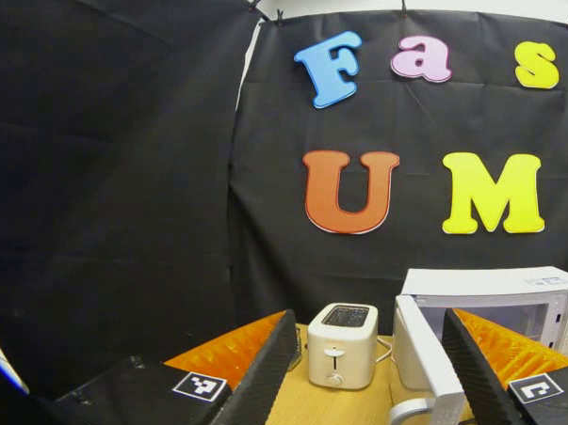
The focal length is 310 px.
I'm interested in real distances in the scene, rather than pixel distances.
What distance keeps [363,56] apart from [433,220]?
696 mm

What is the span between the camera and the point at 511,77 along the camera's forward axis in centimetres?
69.3

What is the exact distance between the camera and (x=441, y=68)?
80.0 cm

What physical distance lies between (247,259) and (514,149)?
3.043ft

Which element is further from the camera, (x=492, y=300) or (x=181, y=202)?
(x=181, y=202)

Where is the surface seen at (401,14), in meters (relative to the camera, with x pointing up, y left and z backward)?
(0.873, -0.390, -0.861)

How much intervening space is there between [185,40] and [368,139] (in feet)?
2.302

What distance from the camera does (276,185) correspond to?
926 millimetres

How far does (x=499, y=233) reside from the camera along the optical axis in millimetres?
706

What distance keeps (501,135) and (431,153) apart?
243 millimetres

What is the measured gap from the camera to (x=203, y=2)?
2.548ft

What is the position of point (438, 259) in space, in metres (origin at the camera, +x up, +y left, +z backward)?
(-0.167, -0.434, -0.775)

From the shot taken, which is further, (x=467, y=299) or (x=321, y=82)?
(x=321, y=82)

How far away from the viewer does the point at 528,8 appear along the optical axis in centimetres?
65.6

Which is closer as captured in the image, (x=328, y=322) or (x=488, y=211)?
(x=328, y=322)

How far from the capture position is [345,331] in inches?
18.77

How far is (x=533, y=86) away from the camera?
661mm

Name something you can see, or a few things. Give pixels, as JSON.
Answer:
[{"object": "door", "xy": [431, 386]}]
